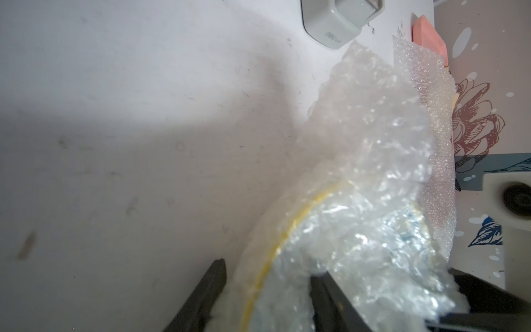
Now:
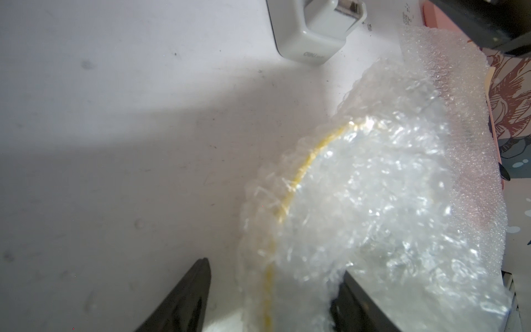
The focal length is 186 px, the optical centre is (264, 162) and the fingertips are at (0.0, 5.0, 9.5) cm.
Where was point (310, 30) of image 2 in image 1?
[338, 10]
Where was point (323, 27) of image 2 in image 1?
[347, 11]
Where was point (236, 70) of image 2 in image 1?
[270, 31]
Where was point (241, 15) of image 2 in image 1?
out of view
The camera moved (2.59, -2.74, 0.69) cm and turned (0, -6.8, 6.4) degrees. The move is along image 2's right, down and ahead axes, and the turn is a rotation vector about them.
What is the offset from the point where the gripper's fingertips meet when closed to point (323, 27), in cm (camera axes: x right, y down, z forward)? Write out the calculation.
Same point in image 1: (347, 11)
Lens distortion: small
Corrected for the turn = (347, 11) rotated by (0, 6.8, -6.4) degrees = (356, -8)
Parallax in y = -8 - 27 = -35 px
Pixels from centre = -8 - 162 = -170 px
Depth = (focal length * move down - pixels from centre * move ahead) / parallax = (186 * (-2.74) - (-170) * 0.69) / (-35) = (-509.64 - (-117.3)) / (-35) = -392.34 / (-35) = 11.2 cm
Right of the camera ~ 3.5 cm
Down from the camera ~ -7.6 cm
From the fingertips = (right, down, depth) - fingertips = (3.5, -7.6, 11.2) - (0.0, 5.0, 9.5) = (3.5, -12.6, 1.7) cm
If I closed now, would that point be between the fingertips? no
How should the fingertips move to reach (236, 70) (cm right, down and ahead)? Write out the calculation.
Same point in image 1: (270, 31)
Lens distortion: small, but non-square pixels can throw off triangulation
Depth by eye ~ 11.2 cm
Right of the camera ~ -1.7 cm
Down from the camera ~ -5.2 cm
From the fingertips = (right, down, depth) - fingertips = (-1.7, -5.2, 11.2) - (0.0, 5.0, 9.5) = (-1.7, -10.2, 1.7) cm
If I closed now, would that point be between the fingertips? no
